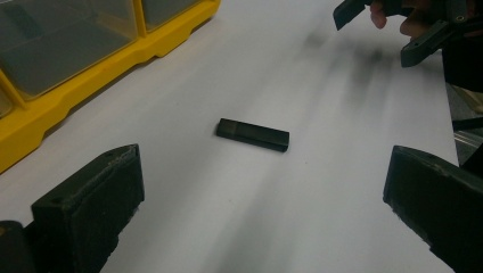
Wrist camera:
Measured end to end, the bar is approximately 0.06 meters.
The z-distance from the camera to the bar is 0.21 meters.
